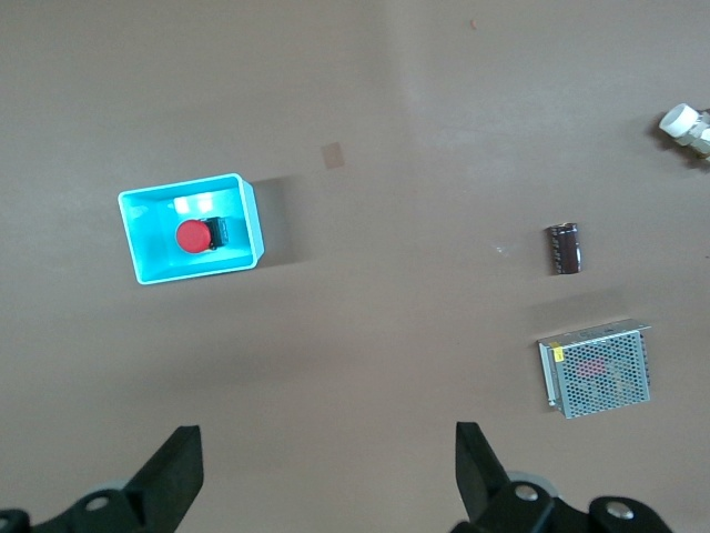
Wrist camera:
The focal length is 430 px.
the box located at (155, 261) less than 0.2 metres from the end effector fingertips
no
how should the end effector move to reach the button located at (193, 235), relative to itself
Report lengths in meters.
left: 0.176, up: 0.074, forward: 0.325
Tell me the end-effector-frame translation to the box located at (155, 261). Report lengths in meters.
left: 0.243, up: 0.042, forward: 0.375
